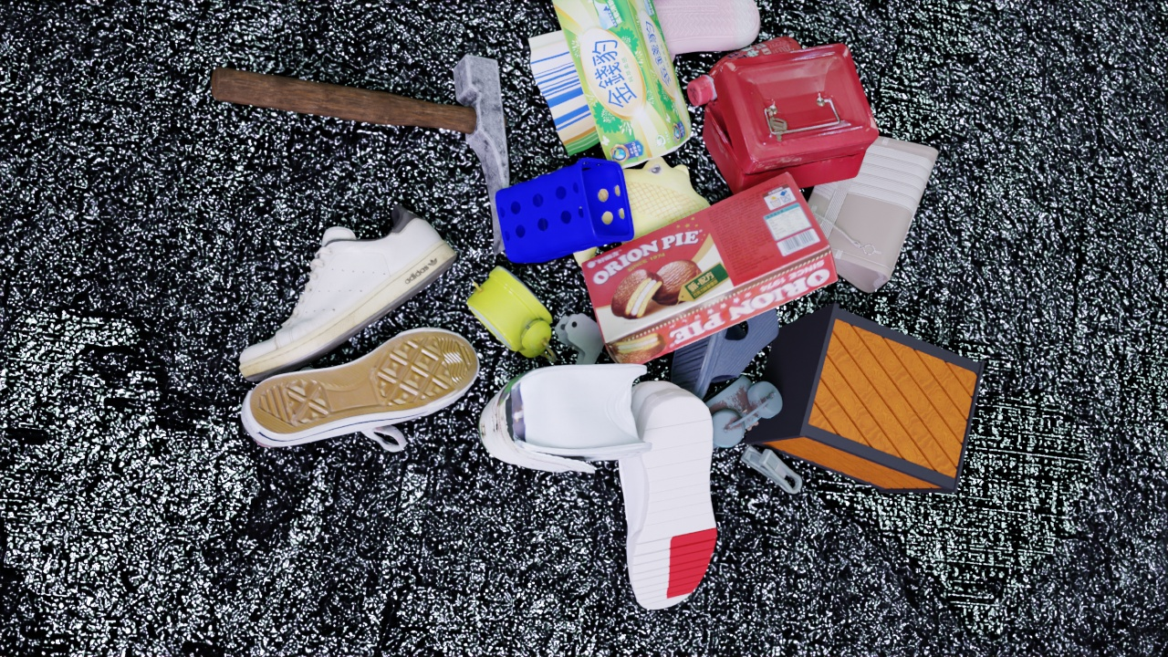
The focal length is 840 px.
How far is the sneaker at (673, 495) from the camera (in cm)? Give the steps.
Opposite edges: (660, 381), (670, 606)
Physical size across the line of sight ≈ 23.4 cm
Apparent size = √((670 − 660)² + (606 − 381)²) = 225 px
Depth = focal length × physical size ÷ apparent size = 840 × 23.4 ÷ 225 = 87.4 cm
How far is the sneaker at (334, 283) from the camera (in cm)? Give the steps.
Opposite edges: (238, 368), (439, 234)
Physical size across the line of sight ≈ 24.1 cm
Apparent size = √((439 − 238)² + (368 − 234)²) = 242 px
Depth = focal length × physical size ÷ apparent size = 840 × 24.1 ÷ 242 = 83.7 cm
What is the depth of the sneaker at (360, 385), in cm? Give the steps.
Opposite edges: (246, 433), (477, 355)
Physical size across the line of sight ≈ 24.1 cm
Apparent size = √((477 − 246)² + (433 − 355)²) = 244 px
Depth = focal length × physical size ÷ apparent size = 840 × 24.1 ÷ 244 = 83.0 cm
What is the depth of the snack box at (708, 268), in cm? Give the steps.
Opposite edges: (597, 321), (818, 224)
Physical size across the line of sight ≈ 24.5 cm
Apparent size = √((818 − 597)² + (321 − 224)²) = 241 px
Depth = focal length × physical size ÷ apparent size = 840 × 24.5 ÷ 241 = 85.4 cm
